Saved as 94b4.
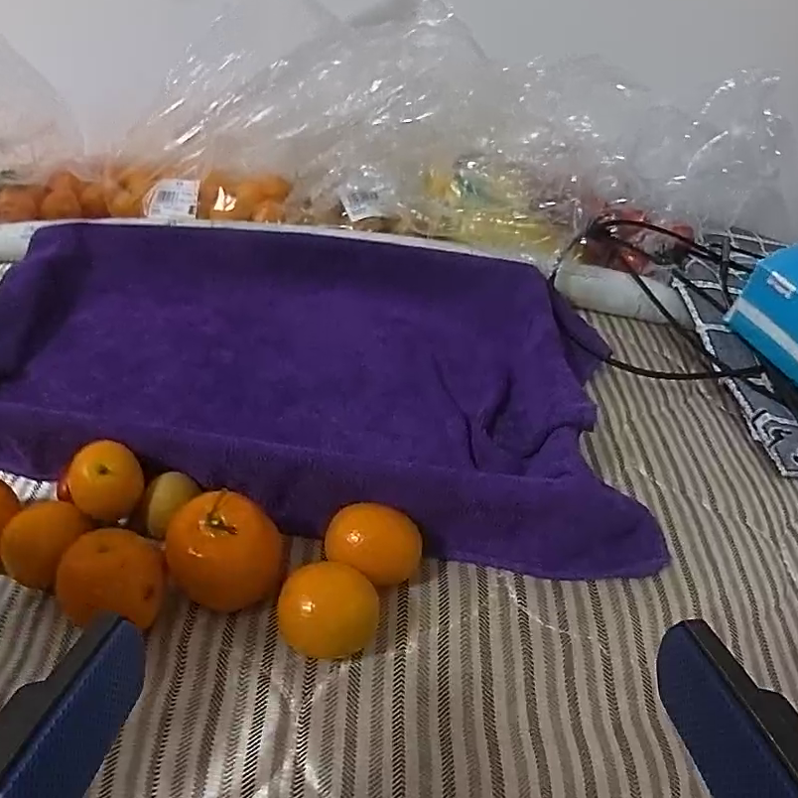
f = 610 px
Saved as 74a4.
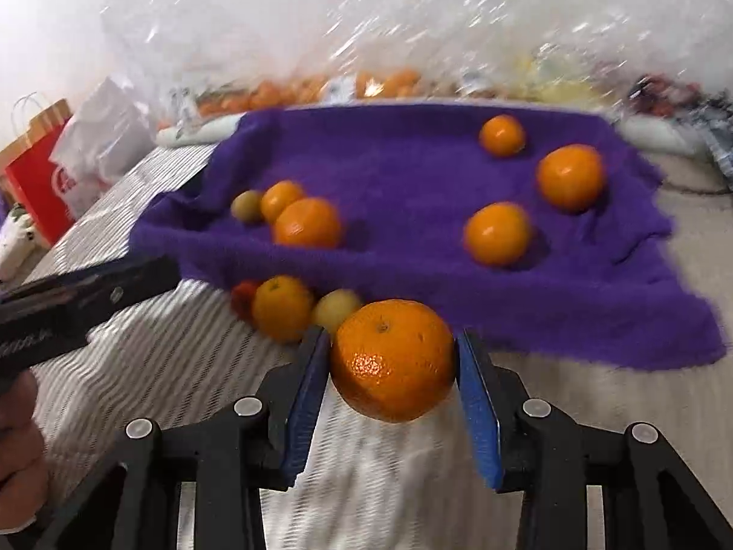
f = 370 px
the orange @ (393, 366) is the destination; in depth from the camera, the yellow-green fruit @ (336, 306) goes closer
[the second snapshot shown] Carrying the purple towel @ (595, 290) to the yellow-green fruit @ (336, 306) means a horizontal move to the left in the frame.
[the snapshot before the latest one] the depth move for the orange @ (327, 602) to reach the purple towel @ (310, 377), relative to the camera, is farther
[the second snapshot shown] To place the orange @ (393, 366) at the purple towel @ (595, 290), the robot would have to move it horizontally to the right in the image.
